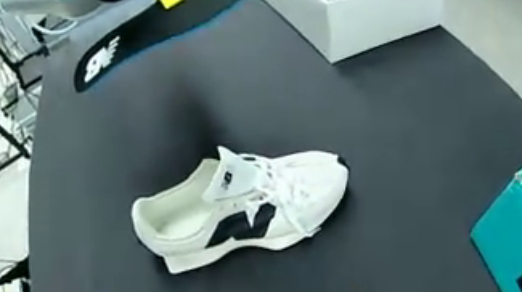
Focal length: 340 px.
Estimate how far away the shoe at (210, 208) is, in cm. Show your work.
Actual size ~ 28.1 cm
Edges: (133, 226), (348, 176)
Size in pixels = sqrt((348 - 133)**2 + (226 - 176)**2) = 221 px
Depth = focal length * actual size / size in pixels = 340 * 28.1 / 221 = 43.2 cm
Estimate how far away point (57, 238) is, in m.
0.554
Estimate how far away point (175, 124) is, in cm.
61.9
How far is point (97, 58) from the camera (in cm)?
34.6
